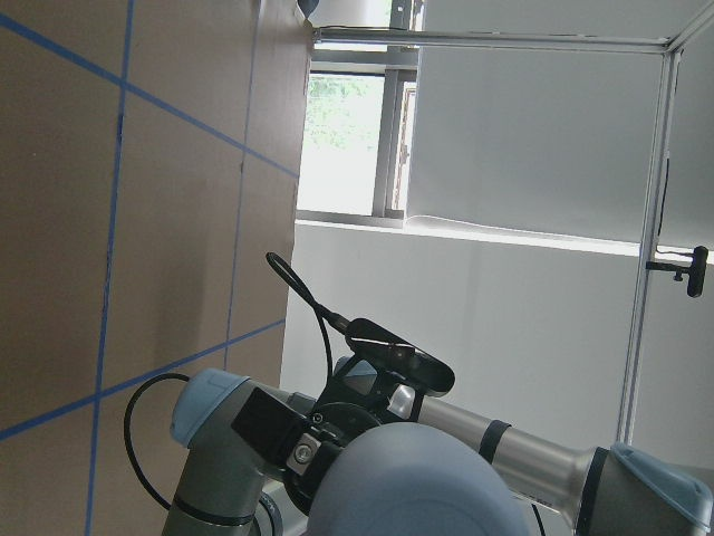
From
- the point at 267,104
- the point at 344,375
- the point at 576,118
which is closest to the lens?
the point at 344,375

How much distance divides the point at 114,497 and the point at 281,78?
920 mm

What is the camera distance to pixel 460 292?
2461 mm

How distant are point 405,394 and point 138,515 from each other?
0.609 metres

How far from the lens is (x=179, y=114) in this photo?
784mm

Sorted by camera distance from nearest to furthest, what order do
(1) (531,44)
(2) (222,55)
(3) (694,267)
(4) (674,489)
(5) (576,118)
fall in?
1. (4) (674,489)
2. (2) (222,55)
3. (3) (694,267)
4. (1) (531,44)
5. (5) (576,118)

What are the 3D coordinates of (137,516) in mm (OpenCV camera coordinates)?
(-339, 381, 799)

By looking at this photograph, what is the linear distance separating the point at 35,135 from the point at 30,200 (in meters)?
0.065

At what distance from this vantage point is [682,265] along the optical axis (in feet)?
4.111

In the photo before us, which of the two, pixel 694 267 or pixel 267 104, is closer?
pixel 267 104

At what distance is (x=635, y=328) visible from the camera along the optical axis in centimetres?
130.8

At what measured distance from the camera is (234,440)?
0.452 metres

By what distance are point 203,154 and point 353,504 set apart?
75.7 centimetres

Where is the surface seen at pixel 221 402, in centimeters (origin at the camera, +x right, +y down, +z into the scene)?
(-12.3, 12.1, 47.2)

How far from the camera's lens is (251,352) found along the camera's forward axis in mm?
1211

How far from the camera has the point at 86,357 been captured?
0.641m

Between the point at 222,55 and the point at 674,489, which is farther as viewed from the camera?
the point at 222,55

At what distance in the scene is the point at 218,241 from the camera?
3.191 ft

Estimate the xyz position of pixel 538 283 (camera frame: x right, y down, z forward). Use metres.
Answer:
(0.838, 0.060, 2.397)

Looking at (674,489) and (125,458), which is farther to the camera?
(125,458)

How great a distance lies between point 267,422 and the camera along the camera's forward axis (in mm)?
301

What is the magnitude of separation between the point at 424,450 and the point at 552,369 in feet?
7.759

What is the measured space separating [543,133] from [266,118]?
5.359 ft
